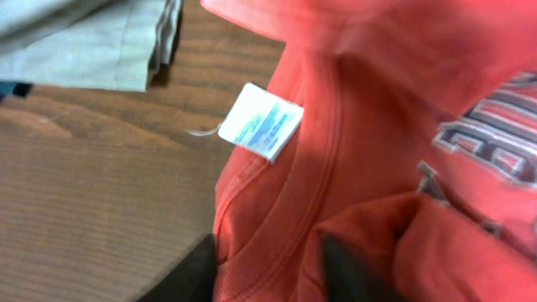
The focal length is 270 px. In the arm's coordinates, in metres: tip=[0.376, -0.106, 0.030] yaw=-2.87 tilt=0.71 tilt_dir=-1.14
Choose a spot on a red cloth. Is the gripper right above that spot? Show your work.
Red cloth: at (392, 64)
Spot straight below the gripper: (277, 241)
Error right in the picture ≈ 0.057 m
Error up in the picture ≈ 0.084 m
Picture right, in the arm's axes = (cos(yaw), sin(yaw)) = (cos(-2.87), sin(-2.87)) = (-0.963, -0.268)
Picture up, in the arm's axes = (-sin(yaw), cos(yaw)) = (0.268, -0.963)
Move = error right · picture right + error up · picture up = 0.057 · (-0.963, -0.268) + 0.084 · (0.268, -0.963) = (-0.032, -0.096) m
Target = tip + move = (0.376, -0.106) + (-0.032, -0.096) = (0.344, -0.202) m
Distance to move = √((-0.032)² + (-0.096)²) = 0.101 m
Lined up (within 0.02 m)? 0.101 ≥ 0.02, so no
